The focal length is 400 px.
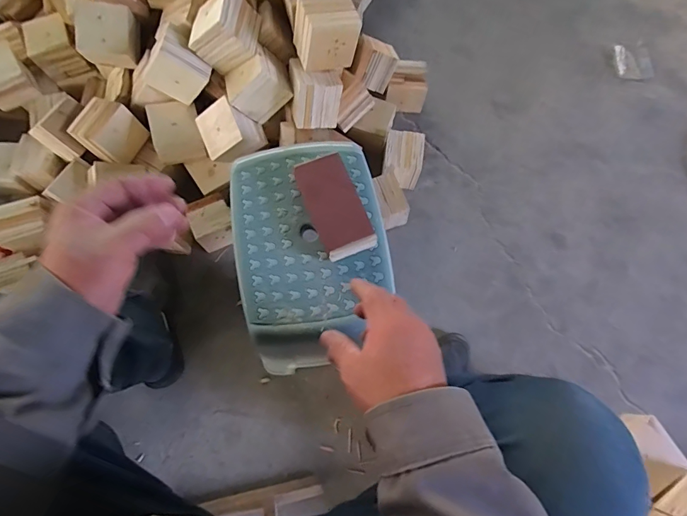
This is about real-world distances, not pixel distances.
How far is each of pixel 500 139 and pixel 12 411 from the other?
104.0 centimetres

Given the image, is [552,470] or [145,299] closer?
[552,470]

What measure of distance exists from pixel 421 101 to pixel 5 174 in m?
0.97

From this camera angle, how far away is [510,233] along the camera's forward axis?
3.005 ft

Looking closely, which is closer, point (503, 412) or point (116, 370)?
point (503, 412)

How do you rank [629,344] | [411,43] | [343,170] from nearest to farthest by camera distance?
[343,170] < [629,344] < [411,43]

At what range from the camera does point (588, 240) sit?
0.93m

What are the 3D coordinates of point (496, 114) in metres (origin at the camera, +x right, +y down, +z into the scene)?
(0.393, -0.367, 1.035)

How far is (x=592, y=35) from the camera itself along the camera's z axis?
3.698ft

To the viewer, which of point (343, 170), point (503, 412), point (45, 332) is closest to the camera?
point (45, 332)

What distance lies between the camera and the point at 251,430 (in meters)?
0.79

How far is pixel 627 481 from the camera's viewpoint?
1.054 ft

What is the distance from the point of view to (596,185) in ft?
3.04

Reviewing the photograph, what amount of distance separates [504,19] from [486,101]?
1.008ft

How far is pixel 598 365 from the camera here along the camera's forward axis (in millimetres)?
849

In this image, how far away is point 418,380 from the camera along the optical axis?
1.046 ft

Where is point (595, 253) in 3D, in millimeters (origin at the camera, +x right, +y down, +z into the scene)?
(577, -11, 925)

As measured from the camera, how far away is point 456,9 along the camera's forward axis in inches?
46.11

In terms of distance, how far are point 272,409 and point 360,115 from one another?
65.1cm

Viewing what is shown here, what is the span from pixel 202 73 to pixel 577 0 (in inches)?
43.76

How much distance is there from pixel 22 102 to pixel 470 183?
108.2 cm

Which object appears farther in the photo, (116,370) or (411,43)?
(411,43)

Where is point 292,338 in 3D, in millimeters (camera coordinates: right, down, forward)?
(-71, 112, 565)
